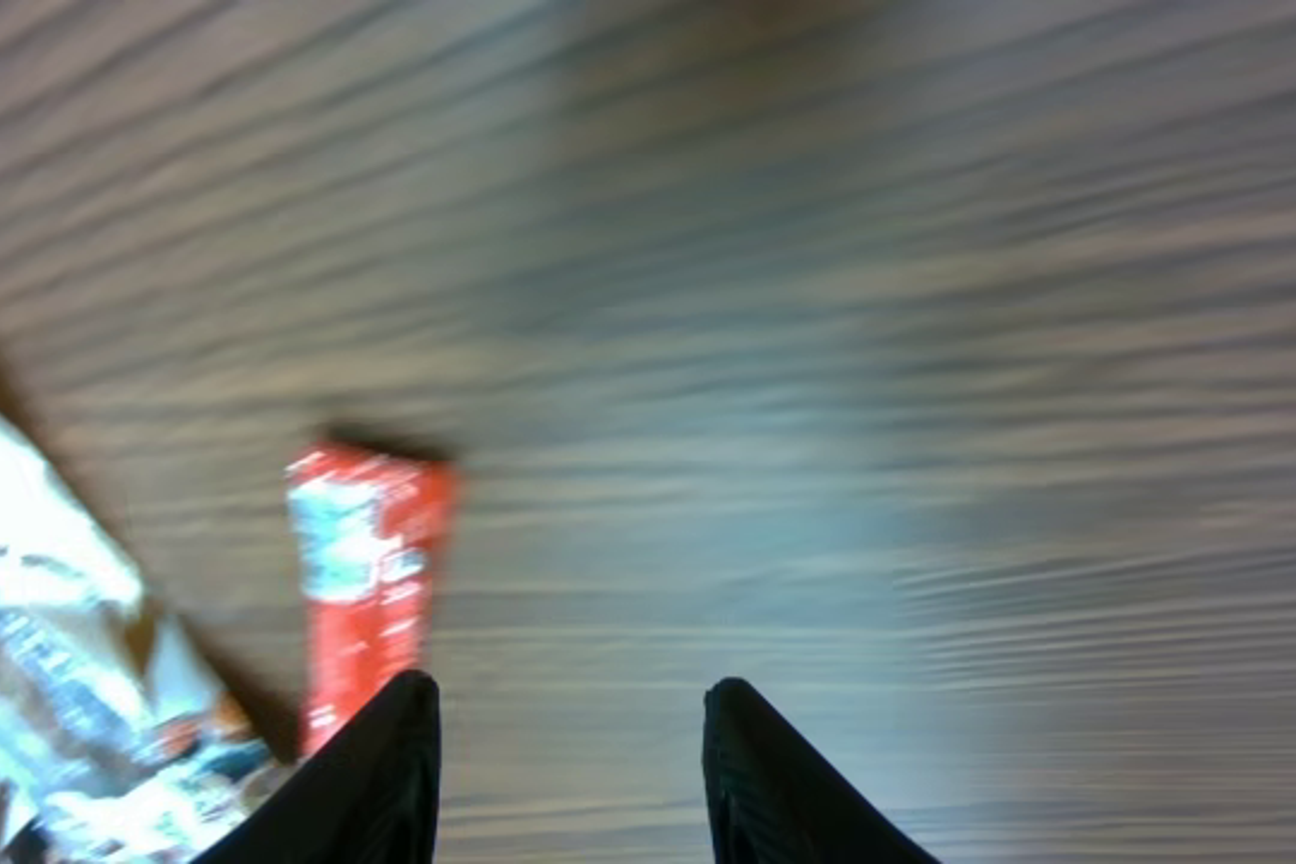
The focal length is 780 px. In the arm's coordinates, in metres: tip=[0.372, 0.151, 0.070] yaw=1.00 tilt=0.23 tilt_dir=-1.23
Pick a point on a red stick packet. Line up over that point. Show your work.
Red stick packet: pixel (370, 500)
Where the gripper would land: (634, 391)
Gap right in the picture: about -0.055 m
Gap up in the picture: about -0.028 m
Picture right, in the arm's axes = (cos(yaw), sin(yaw)) = (cos(1.00), sin(1.00)) = (0.540, 0.841)
Picture up, in the arm's axes = (-sin(yaw), cos(yaw)) = (-0.841, 0.540)
Move = gap right * picture right + gap up * picture up = -0.055 * (0.540, 0.841) + (-0.028) * (-0.841, 0.540) = (-0.006, -0.061) m
New position = tip + move = (0.372, 0.151) + (-0.006, -0.061) = (0.366, 0.090) m
Length of the move = sqrt((-0.006)^2 + (-0.061)^2) = 0.061 m
Lined up before moving (within 0.02 m)? 0.061 >= 0.02, so no
